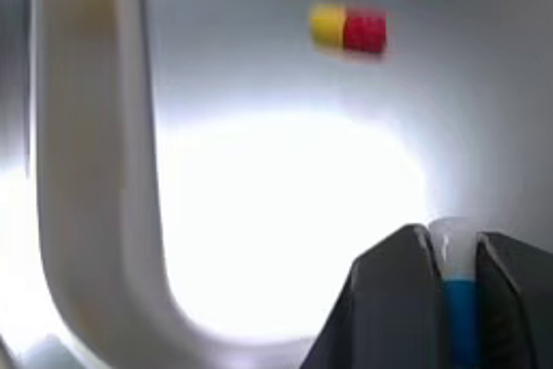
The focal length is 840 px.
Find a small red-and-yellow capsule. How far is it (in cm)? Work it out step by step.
Location: (354, 28)
Endpoints: (308, 22), (387, 34)
Size in the image = √((387 - 308)² + (34 - 22)²) = 80 px
Real size ≈ 2.0 cm
Distance = focal length · real size / size in the image = 840 · 2.0 / 80 = 21.0 cm
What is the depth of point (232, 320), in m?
0.17
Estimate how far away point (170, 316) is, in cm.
17.2
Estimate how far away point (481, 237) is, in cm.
9.7
